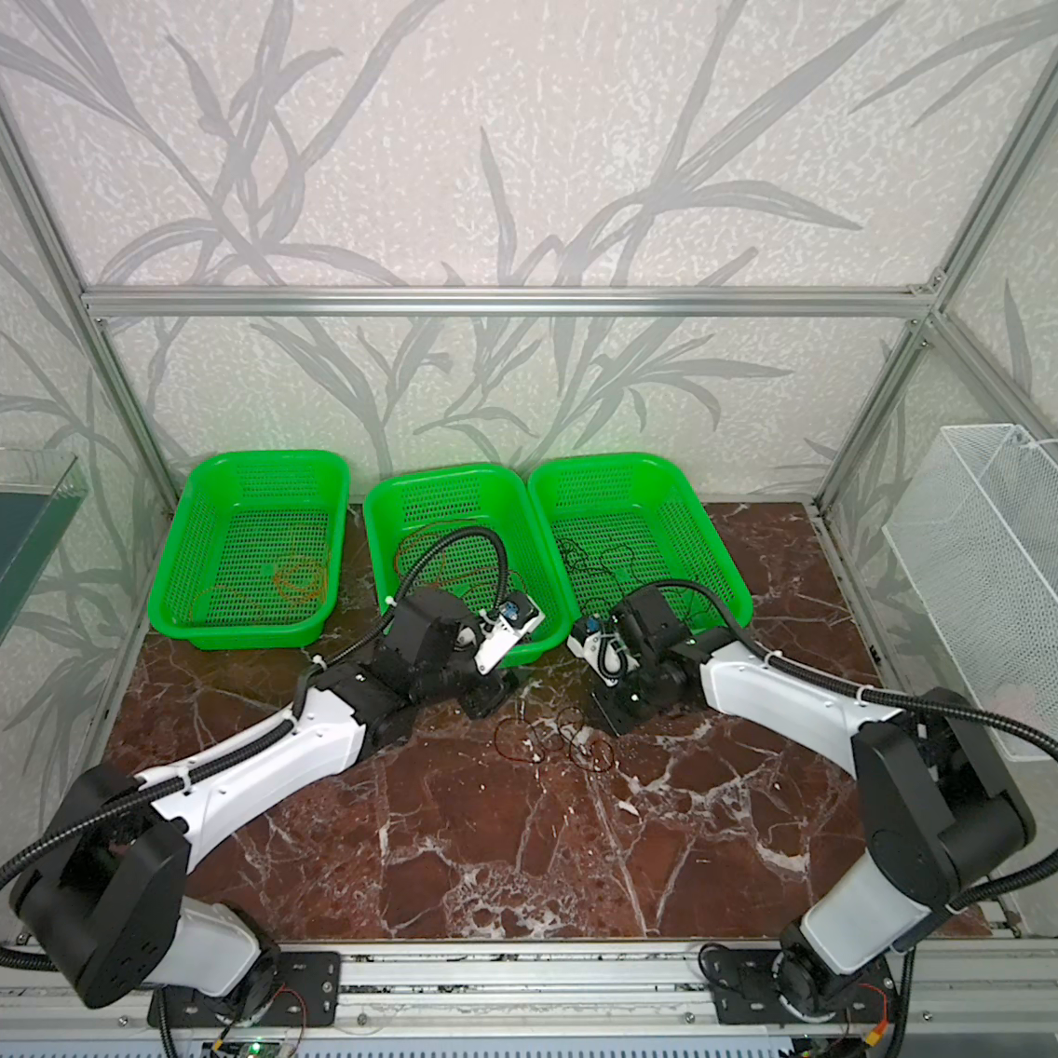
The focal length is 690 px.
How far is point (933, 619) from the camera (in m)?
0.837
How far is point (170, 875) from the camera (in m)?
0.425
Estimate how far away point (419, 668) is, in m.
0.636
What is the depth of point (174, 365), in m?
1.064
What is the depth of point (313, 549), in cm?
116.1
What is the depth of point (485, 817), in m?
0.880
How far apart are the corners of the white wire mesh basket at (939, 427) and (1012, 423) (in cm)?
9.7
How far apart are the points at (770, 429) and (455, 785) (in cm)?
79.9
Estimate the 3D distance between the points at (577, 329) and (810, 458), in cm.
51.1
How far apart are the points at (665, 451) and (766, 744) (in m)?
0.523
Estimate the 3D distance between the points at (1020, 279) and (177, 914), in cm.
112.7
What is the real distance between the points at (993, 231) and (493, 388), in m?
0.689
